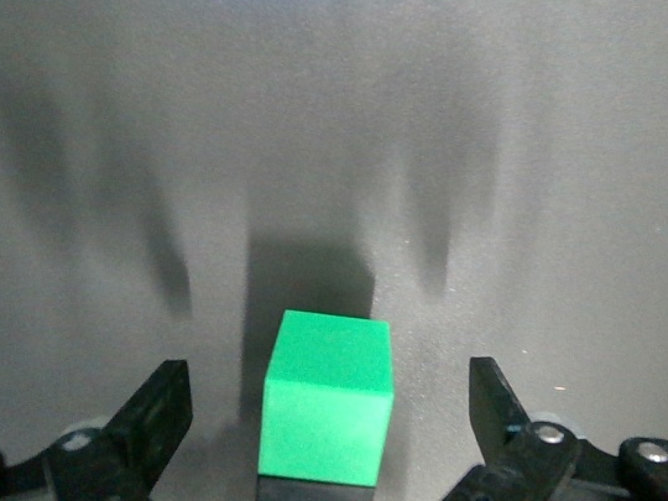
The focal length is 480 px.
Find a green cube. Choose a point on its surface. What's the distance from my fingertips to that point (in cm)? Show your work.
Where the fingertips would meet: at (331, 390), depth ~ 16.4 cm
Green cube: at (328, 384), depth ~ 13.5 cm
Ahead = object depth - fingertip depth = 13.5 - 16.4 = -2.9 cm
Right of the fingertips ~ 0.1 cm
Down from the fingertips ~ -1.3 cm
Distance = sqrt(ahead**2 + right**2 + down**2) = sqrt((-2.9)**2 + 0.1**2 + (-1.3)**2) = 3.2 cm
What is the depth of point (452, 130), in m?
0.160
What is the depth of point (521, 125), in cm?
16.1
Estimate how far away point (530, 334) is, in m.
0.187
